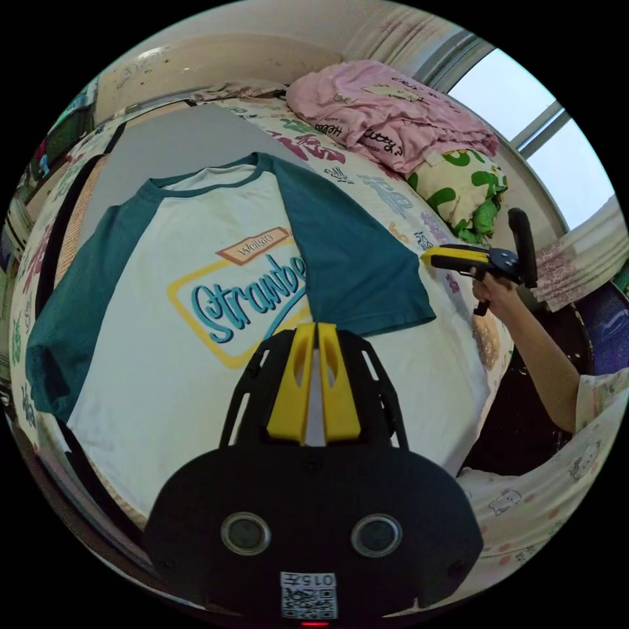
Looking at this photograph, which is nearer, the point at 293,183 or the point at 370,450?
the point at 370,450

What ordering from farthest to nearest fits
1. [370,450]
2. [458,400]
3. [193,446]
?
1. [458,400]
2. [193,446]
3. [370,450]

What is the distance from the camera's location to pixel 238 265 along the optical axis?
0.223 metres

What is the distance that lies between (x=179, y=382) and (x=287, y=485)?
182mm

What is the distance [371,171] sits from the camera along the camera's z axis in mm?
504

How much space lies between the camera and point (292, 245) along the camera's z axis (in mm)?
261

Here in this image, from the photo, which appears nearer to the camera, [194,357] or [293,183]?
[194,357]

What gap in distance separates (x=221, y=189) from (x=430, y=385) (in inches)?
20.04

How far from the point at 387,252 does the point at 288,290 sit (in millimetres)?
222

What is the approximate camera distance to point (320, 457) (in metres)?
0.048

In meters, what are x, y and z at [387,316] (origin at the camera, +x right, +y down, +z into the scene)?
(0.112, -0.007, 0.275)

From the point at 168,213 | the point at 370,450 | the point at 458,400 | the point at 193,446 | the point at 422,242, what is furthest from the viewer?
the point at 422,242

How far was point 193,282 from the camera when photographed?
0.196 metres

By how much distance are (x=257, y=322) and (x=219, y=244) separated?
128 millimetres

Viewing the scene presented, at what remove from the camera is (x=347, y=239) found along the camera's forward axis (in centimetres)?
30.3

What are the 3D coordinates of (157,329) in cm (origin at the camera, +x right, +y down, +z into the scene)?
(-18.3, 1.0, 16.5)

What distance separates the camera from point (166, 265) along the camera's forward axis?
189 millimetres

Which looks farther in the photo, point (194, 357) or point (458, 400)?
point (458, 400)

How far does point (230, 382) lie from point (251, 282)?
0.122 meters

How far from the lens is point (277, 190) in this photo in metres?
0.294

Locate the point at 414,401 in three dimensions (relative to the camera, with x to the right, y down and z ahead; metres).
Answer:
(0.155, 0.126, 0.249)

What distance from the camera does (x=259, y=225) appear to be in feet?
0.834

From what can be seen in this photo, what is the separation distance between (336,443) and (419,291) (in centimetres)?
34.8
